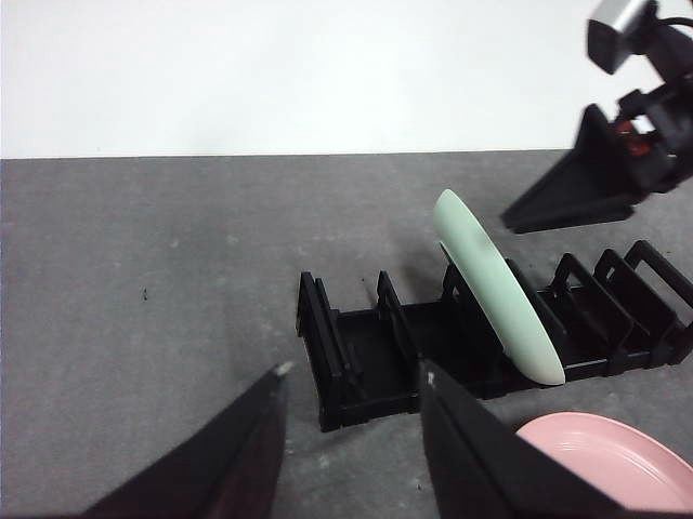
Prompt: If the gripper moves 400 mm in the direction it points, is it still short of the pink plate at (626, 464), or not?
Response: No.

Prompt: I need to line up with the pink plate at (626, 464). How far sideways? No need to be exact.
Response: Looks like 0.24 m to the right.

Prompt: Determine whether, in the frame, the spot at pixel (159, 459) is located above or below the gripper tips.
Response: In the frame, the spot at pixel (159, 459) is below the gripper tips.

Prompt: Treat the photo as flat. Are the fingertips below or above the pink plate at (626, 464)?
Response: The fingertips appear above the pink plate at (626, 464) in the photo.

